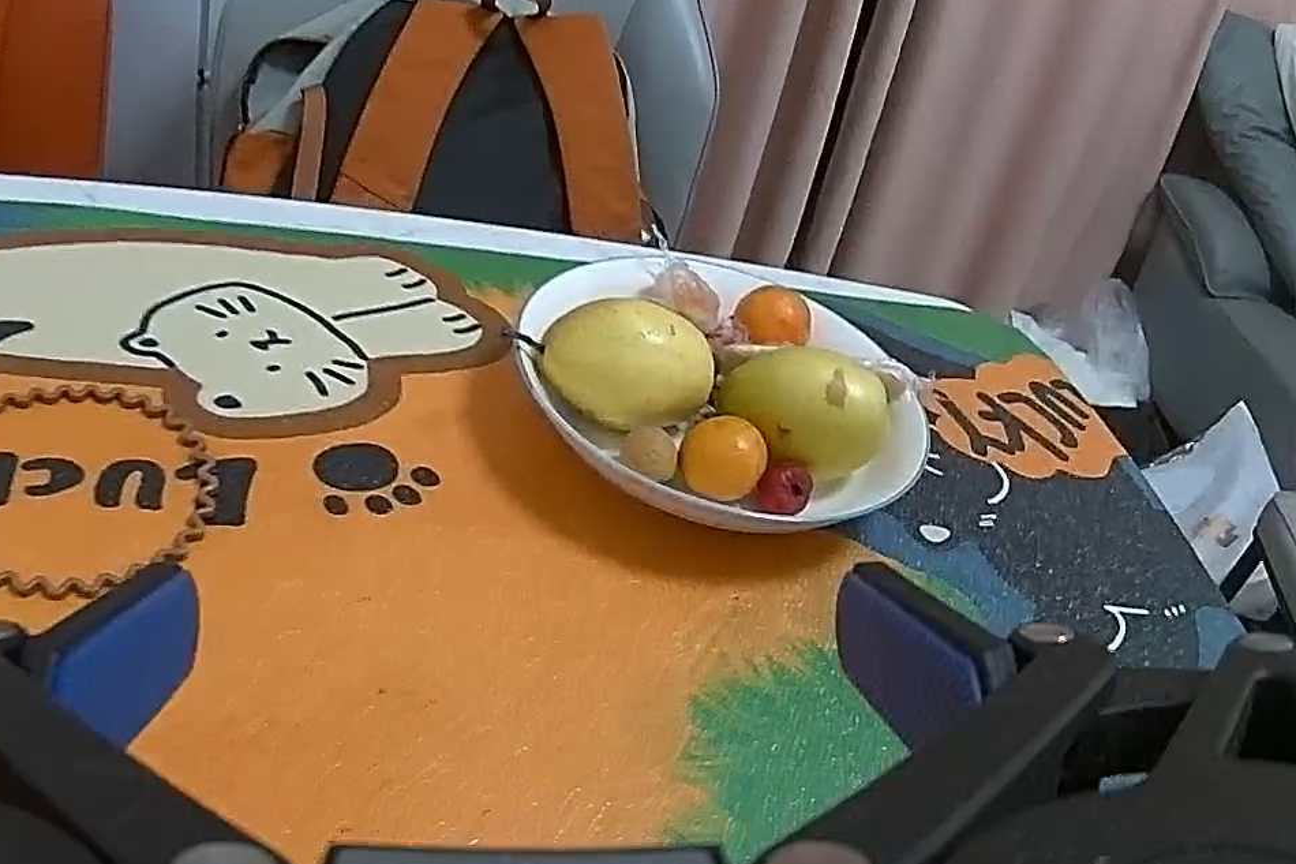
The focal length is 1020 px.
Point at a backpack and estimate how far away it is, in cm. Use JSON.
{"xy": [482, 108], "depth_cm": 85.1}
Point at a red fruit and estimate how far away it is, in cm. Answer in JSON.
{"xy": [786, 483], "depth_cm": 43.4}
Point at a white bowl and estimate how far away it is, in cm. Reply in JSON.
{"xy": [891, 471], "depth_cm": 44.4}
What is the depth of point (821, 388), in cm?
43.5
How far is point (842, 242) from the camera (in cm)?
187.8
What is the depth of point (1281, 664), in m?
0.075
